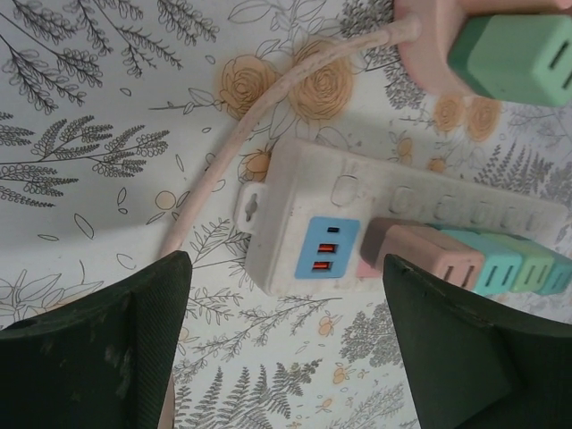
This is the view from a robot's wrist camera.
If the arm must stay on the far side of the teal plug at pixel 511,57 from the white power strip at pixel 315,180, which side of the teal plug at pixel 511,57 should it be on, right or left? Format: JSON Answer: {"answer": "right"}
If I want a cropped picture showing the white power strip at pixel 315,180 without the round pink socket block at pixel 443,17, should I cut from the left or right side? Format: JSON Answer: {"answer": "right"}
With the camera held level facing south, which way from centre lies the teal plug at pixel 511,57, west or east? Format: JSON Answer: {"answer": "west"}
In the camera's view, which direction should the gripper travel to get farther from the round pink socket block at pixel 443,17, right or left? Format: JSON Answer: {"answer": "left"}
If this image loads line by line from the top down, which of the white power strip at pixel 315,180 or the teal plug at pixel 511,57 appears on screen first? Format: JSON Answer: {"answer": "the teal plug"}
